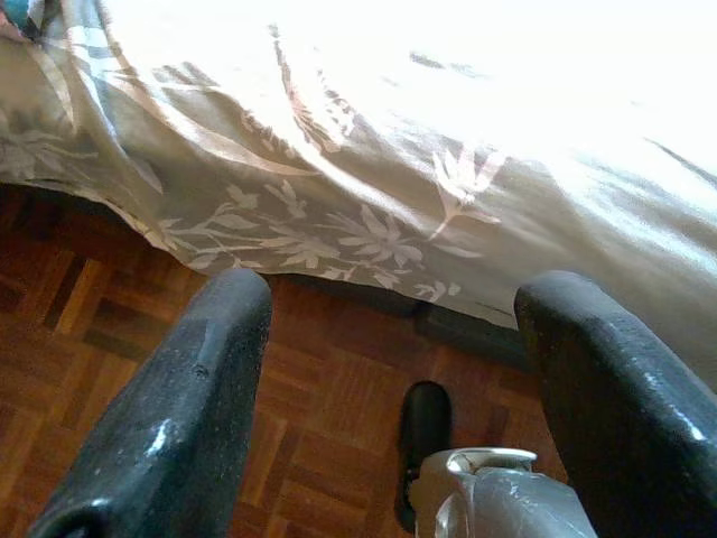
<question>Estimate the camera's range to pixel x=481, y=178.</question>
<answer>27.7 cm</answer>
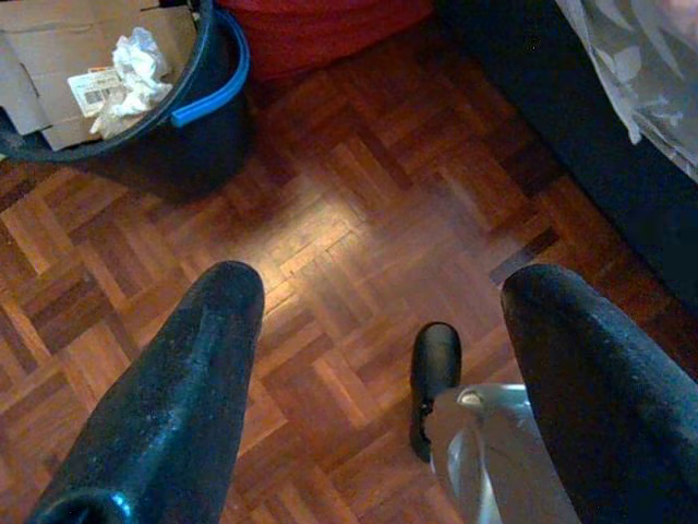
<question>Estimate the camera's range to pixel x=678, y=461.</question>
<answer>5.3 cm</answer>
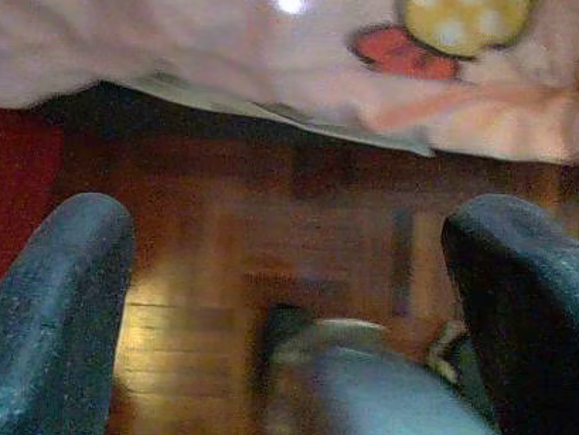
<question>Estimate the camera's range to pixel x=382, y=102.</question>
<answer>31.5 cm</answer>
